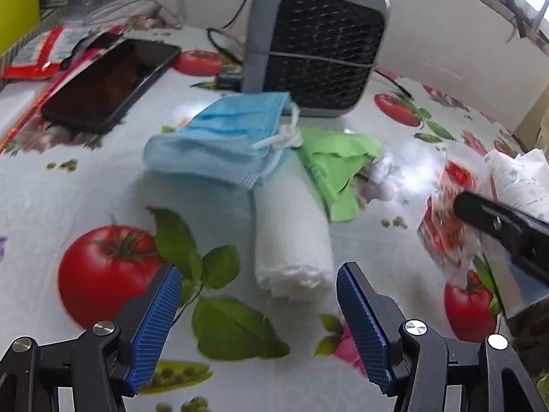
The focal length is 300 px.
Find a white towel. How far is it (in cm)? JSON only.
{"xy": [294, 258], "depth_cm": 14.4}
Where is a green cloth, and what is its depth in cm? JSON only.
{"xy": [332, 156], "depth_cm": 19.8}
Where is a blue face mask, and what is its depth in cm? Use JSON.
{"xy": [237, 141], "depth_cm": 15.7}
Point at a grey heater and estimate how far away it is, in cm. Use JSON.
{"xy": [316, 22], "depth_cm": 19.5}
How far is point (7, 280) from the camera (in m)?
0.120
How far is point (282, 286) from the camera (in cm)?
14.4
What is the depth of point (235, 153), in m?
0.162
